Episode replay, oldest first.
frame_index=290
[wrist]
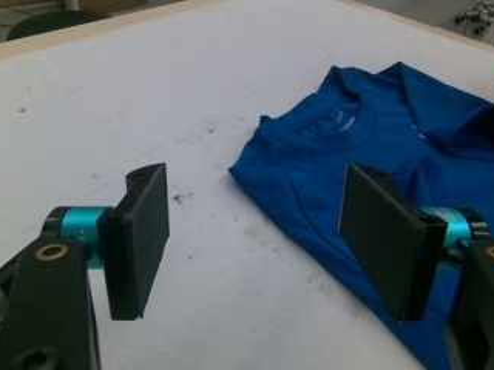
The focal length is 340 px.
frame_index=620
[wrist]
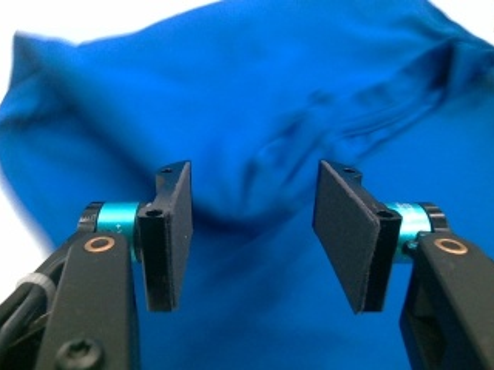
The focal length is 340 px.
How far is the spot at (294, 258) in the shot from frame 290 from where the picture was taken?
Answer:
7.6 in
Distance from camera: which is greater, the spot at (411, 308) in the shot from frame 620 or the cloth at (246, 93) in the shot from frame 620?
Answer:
The cloth at (246, 93) in the shot from frame 620
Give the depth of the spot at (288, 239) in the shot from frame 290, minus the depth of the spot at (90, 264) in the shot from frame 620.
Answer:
5.5 in
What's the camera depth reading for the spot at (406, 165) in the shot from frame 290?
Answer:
9.0 in
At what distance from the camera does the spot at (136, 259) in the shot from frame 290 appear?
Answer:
3.0 in
